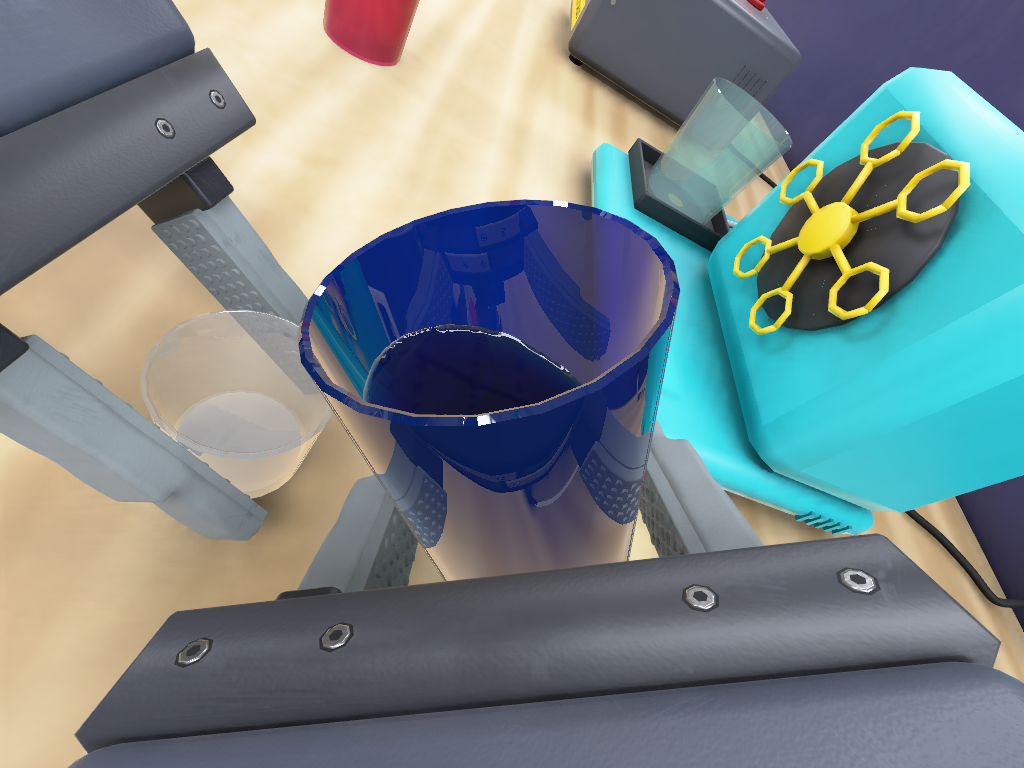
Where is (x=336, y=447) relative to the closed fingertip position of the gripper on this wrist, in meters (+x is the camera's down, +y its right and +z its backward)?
(0.006, -0.073, -0.030)

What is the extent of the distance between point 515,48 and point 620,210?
0.284 meters

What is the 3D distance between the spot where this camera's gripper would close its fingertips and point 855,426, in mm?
163

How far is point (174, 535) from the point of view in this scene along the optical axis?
154mm

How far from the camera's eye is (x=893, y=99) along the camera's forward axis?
0.823ft

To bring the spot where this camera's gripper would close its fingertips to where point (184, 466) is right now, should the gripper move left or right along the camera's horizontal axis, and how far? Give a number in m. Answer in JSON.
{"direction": "left", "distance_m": 0.090}

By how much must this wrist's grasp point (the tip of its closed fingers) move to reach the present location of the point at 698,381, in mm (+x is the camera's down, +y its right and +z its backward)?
(-20, 106, -120)

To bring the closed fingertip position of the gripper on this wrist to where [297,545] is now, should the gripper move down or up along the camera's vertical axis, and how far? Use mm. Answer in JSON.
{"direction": "down", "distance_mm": 37}

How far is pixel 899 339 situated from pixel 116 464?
275 mm

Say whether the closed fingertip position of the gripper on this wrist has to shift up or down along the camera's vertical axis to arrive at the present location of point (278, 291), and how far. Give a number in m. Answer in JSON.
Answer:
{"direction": "up", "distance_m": 0.049}

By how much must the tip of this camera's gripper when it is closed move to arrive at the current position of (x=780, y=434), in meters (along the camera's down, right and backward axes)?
(0.007, 0.133, -0.082)

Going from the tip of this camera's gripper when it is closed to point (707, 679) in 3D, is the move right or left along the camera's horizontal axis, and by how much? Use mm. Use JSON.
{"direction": "right", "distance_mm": 19}

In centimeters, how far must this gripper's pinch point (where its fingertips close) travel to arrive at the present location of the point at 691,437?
12.8

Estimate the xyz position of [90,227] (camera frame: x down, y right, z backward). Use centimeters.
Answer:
(-3.3, -8.9, -10.2)

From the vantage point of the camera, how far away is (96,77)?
105mm

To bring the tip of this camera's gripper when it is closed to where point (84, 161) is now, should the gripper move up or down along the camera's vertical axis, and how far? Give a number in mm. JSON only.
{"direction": "up", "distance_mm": 66}

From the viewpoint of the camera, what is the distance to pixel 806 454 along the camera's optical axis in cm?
23.9

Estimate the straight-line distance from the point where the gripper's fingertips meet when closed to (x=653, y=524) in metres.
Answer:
0.057

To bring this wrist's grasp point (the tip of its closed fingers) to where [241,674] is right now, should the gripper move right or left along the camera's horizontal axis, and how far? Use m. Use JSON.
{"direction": "left", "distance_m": 0.039}

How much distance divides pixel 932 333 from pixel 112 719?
0.263 metres
